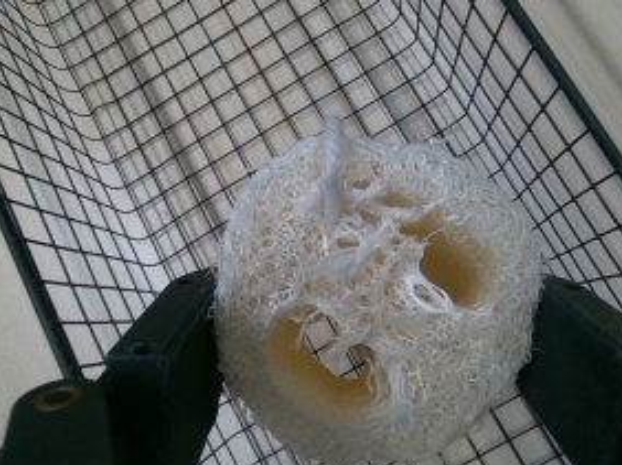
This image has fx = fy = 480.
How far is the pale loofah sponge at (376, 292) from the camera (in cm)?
8.0
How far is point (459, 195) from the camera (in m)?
0.078
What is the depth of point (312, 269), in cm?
7.4
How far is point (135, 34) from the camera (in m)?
0.220
